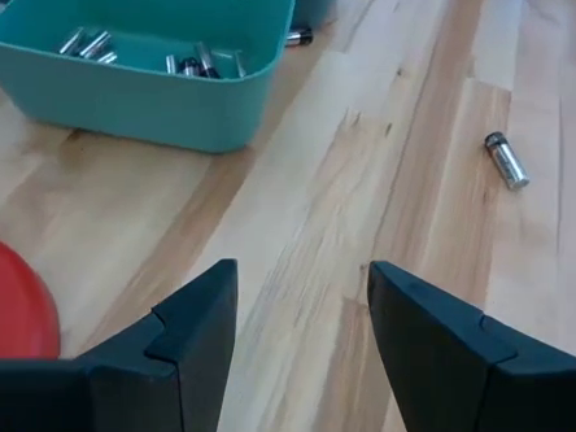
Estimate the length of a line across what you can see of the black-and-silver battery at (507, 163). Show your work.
Physical size ≈ 4.8 cm
Opposite edges: (492, 134), (521, 187)
Size in the image = √((521 - 492)² + (187 - 134)²) = 60 px
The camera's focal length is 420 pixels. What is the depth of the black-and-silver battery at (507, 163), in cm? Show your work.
Distance from the camera = focal length × physical size / size in the image = 420 × 4.8 / 60 = 33.6 cm
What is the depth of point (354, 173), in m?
0.311
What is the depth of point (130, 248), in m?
0.260
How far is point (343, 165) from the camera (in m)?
0.315
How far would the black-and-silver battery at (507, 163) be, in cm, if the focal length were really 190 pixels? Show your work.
Distance from the camera = focal length × physical size / size in the image = 190 × 4.8 / 60 = 15.2 cm
